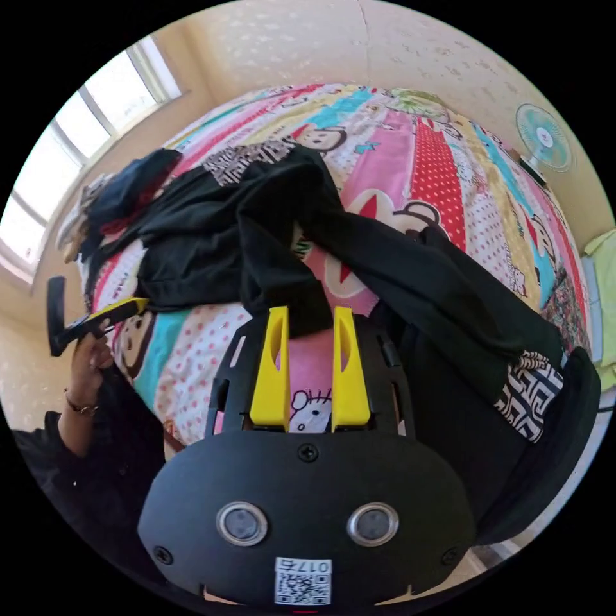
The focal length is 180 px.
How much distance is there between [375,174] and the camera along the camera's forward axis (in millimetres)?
255

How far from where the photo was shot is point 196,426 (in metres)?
0.172

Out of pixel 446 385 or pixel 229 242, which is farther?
pixel 229 242

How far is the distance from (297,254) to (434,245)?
0.166m

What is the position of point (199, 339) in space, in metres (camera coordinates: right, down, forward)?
(-0.141, 0.032, 0.204)

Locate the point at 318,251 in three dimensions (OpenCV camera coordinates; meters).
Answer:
(0.012, -0.081, 0.224)

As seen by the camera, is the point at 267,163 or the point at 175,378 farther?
the point at 267,163

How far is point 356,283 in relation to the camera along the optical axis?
204 millimetres

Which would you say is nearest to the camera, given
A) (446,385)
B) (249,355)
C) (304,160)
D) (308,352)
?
(249,355)

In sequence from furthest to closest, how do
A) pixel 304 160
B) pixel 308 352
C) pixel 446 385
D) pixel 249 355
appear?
1. pixel 304 160
2. pixel 308 352
3. pixel 446 385
4. pixel 249 355

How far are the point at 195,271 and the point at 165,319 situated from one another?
0.278ft

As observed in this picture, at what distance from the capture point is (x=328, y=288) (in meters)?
0.207

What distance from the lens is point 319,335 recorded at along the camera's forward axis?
19.0 cm

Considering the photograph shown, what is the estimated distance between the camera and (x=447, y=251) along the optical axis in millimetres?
156

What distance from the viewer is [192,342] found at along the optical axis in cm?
20.3

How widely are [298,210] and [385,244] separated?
129 mm

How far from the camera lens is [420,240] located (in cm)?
18.7

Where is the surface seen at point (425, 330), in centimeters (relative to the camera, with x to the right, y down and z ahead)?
(9.2, 1.2, 12.7)

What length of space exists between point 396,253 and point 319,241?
99mm

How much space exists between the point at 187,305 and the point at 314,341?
0.581ft

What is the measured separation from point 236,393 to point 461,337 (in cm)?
16.7

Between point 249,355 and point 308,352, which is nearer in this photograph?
point 249,355

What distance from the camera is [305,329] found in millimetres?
184
